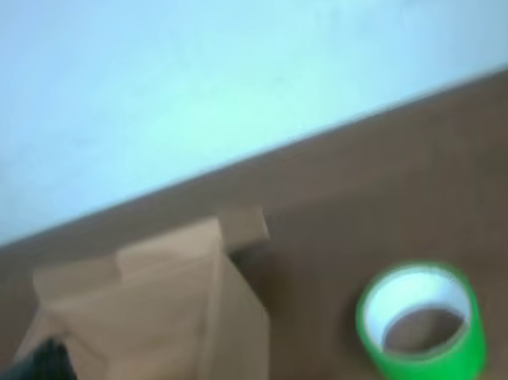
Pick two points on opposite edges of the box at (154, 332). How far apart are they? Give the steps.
True span ≈ 21.9 cm
Edges: (26, 335), (267, 331)
Span in pixels = √((267 − 26)² + (335 − 331)²) = 241 px
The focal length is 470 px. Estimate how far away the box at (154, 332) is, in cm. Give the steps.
Depth = focal length × true span / span in pixels = 470 × 21.9 / 241 = 42.7 cm
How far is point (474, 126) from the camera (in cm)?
54.5
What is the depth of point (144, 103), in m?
0.653
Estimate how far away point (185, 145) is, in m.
0.697
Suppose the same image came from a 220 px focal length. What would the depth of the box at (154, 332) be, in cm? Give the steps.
Depth = focal length × true span / span in pixels = 220 × 21.9 / 241 = 20.0 cm
